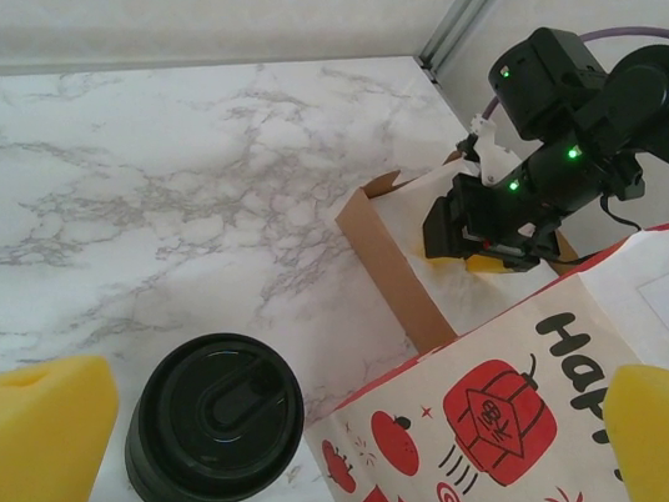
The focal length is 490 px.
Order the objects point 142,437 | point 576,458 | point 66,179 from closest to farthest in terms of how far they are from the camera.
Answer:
point 576,458
point 142,437
point 66,179

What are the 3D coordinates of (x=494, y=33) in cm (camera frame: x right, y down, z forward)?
(22.4, -30.4, 65.9)

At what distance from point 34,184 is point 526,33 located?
593 mm

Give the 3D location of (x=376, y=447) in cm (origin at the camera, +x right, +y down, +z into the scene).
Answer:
(2.5, 11.6, 29.2)

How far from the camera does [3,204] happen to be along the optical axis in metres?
0.364

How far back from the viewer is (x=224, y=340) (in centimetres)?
28.4

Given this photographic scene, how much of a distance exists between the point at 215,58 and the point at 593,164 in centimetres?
41.1

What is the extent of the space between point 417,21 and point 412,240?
0.365m

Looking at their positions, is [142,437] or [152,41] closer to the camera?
[142,437]

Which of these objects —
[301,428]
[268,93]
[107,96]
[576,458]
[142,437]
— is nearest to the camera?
[576,458]

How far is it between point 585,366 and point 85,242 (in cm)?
34.7

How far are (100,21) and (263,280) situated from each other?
0.280 metres

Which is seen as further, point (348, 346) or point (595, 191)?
point (348, 346)

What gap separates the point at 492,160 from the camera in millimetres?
445

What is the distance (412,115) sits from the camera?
619mm

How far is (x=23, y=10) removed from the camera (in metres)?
0.403

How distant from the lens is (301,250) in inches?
17.66

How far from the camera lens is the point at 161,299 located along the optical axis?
1.232 ft

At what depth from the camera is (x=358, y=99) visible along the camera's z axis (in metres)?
0.591

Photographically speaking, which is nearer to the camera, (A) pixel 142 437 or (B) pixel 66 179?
(A) pixel 142 437

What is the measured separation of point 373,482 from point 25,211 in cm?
31.2

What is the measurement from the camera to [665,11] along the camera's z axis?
0.495 meters

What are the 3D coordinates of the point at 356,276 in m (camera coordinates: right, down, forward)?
(0.021, 0.024, 0.458)
